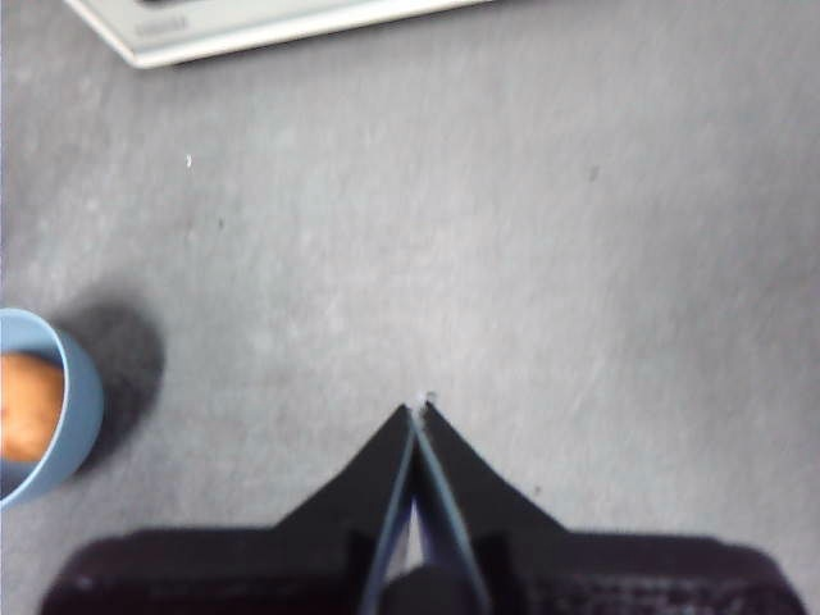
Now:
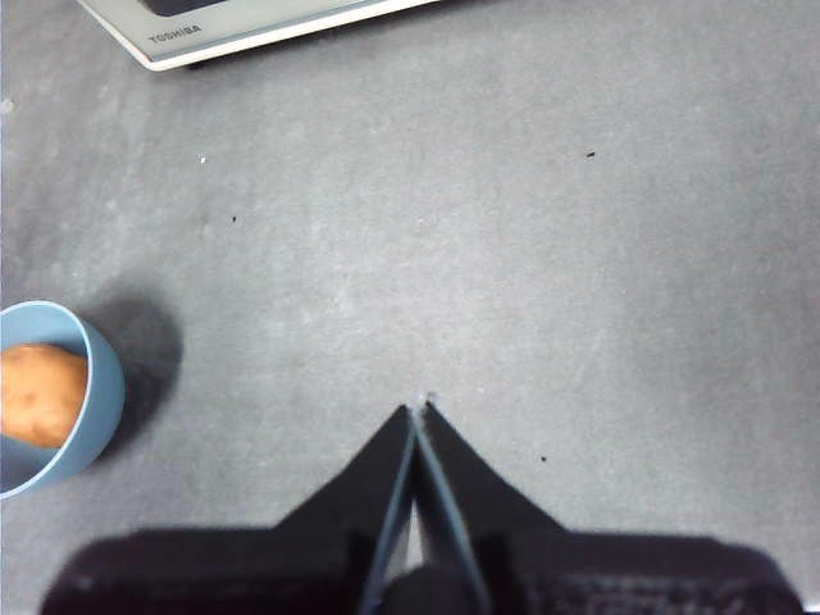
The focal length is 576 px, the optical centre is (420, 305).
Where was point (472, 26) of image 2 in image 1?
[474, 31]
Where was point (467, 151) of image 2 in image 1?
[466, 164]
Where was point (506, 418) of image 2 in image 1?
[500, 446]
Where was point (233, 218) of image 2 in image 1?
[220, 223]
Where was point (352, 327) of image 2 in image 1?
[343, 344]
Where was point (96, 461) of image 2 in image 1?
[74, 476]
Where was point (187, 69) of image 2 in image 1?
[175, 67]
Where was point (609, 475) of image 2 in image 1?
[604, 510]
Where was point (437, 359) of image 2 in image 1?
[430, 381]
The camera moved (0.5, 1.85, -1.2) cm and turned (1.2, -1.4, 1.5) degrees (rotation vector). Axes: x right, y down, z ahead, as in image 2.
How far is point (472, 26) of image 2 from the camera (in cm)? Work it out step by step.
Same point in image 1: (474, 31)
Lens distortion: small
Corrected for the turn = (474, 31) rotated by (-1.2, 1.4, -1.5) degrees = (481, 44)
Parallax in y = 44 - 26 = 18 px
Pixels from centre = 44 - 305 = -261 px
Depth = (focal length * move down - pixels from centre * move ahead) / parallax = (576 * 1.85 - (-261) * (-1.2)) / 18 = (1065.6 - 313.2) / 18 = 752.4 / 18 = 41.8 cm
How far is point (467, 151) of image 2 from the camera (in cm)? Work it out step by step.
Same point in image 1: (466, 164)
Lens distortion: small
Corrected for the turn = (466, 164) rotated by (-1.2, 1.4, -1.5) degrees = (476, 175)
Parallax in y = 175 - 151 = 24 px
Pixels from centre = 175 - 305 = -130 px
Depth = (focal length * move down - pixels from centre * move ahead) / parallax = (576 * 1.85 - (-130) * (-1.2)) / 24 = (1065.6 - 156) / 24 = 909.6 / 24 = 37.9 cm
